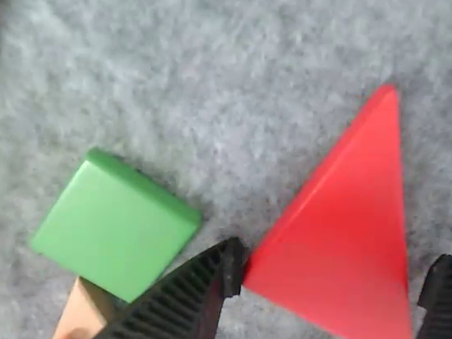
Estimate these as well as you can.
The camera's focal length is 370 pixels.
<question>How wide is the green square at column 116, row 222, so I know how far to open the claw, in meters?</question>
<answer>0.04m</answer>
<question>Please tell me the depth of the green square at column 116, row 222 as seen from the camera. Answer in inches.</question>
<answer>4in</answer>
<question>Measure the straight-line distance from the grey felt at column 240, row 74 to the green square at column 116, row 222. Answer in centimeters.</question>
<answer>5cm</answer>
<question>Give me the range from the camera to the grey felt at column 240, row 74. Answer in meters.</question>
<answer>0.09m</answer>
